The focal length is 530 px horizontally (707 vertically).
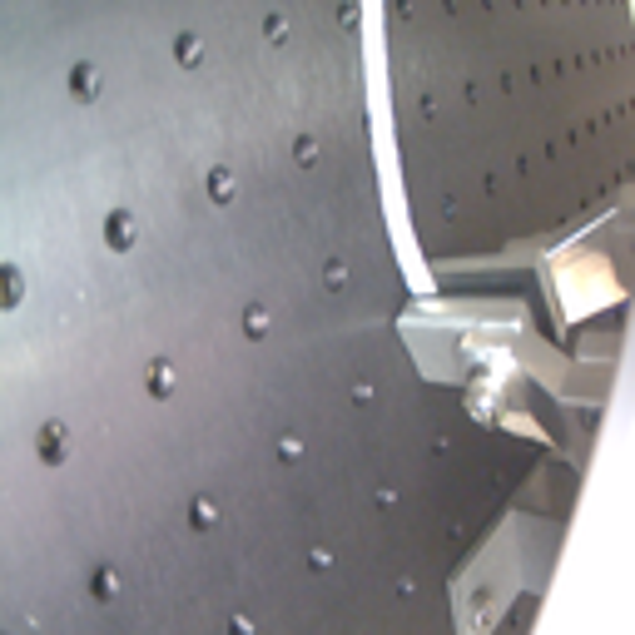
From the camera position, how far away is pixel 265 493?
4.70 inches

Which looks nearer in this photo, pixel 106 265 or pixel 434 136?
pixel 106 265

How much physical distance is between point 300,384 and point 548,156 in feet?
0.451

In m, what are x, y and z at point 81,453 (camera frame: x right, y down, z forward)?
(-0.045, 0.019, 0.096)

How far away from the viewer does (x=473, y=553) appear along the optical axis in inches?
6.32

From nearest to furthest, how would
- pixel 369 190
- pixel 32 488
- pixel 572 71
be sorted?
pixel 32 488
pixel 369 190
pixel 572 71

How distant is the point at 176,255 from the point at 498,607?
13.7 cm

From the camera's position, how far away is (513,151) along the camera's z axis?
17.9 cm

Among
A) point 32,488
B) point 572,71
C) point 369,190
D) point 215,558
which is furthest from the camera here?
point 572,71

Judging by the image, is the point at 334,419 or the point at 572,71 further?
the point at 572,71

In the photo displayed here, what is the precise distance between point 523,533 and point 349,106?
0.401 feet

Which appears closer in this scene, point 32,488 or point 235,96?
point 32,488

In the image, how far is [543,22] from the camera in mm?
197

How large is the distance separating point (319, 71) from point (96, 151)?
60mm

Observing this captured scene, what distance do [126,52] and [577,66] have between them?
0.663ft

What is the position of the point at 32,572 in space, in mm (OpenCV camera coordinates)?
(-55, 37, 89)

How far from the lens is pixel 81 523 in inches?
3.74

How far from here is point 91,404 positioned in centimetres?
9.7

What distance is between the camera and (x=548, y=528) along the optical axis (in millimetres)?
163

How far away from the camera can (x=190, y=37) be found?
0.111m

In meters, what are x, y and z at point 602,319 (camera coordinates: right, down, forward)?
(0.131, -0.001, 0.217)

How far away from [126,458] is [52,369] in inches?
0.80

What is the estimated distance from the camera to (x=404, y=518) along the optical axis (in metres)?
0.144
